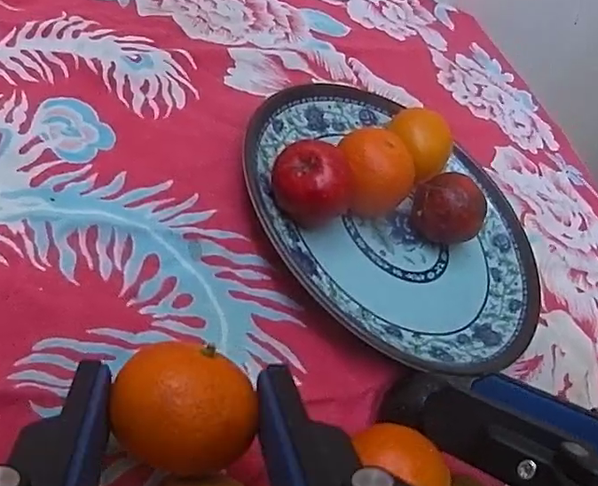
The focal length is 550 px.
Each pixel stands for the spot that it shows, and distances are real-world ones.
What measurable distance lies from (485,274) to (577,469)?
0.457 ft

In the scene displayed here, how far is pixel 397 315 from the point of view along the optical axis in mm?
198

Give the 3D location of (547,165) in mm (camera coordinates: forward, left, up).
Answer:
(370, -186, 55)

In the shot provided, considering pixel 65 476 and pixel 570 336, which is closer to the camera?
pixel 65 476

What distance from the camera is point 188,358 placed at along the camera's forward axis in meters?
0.11

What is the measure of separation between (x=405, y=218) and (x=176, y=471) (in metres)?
0.16

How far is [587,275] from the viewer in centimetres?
29.9

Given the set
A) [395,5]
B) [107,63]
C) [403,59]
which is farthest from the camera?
[395,5]

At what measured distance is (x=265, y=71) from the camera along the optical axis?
0.872 feet

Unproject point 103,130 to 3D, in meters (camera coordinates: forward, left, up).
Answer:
(0.191, 0.072, 0.042)

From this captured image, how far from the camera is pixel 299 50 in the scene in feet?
0.95

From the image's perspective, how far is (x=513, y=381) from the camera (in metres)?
0.18

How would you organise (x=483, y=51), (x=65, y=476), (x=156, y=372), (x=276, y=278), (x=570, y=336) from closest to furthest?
(x=65, y=476) → (x=156, y=372) → (x=276, y=278) → (x=570, y=336) → (x=483, y=51)

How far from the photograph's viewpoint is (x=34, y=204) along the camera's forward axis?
0.522 ft

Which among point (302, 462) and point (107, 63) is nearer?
point (302, 462)

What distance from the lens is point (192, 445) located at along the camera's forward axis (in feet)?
0.34

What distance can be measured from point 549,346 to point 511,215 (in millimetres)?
67

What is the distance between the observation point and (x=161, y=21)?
0.830 feet

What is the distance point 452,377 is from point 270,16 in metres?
0.23

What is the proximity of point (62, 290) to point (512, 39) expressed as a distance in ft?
1.91

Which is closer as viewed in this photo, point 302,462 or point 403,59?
point 302,462

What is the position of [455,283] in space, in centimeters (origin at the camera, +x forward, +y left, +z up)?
(22.6, -6.7, -1.7)

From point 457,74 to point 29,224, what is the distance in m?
0.34
